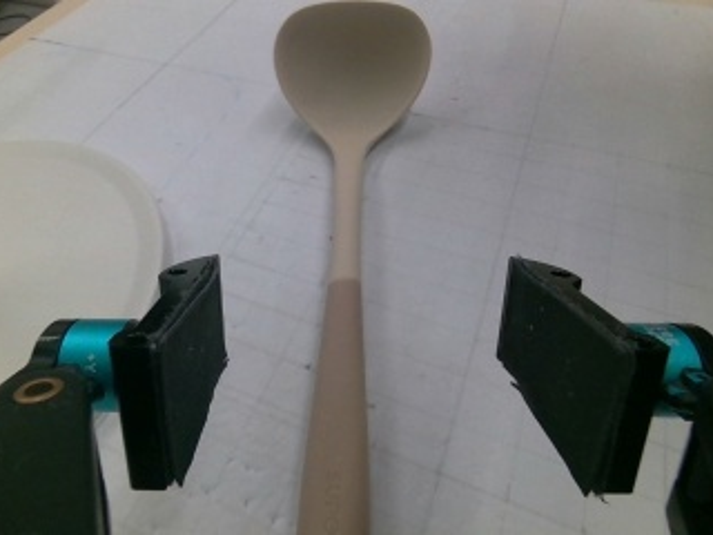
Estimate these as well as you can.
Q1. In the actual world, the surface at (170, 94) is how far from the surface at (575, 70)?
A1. 0.268 m

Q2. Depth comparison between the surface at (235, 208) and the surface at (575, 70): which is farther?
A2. The surface at (575, 70)

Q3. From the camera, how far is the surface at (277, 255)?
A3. 0.233 m

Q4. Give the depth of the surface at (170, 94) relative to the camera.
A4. 0.314 m

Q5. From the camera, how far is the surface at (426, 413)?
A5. 0.187 m

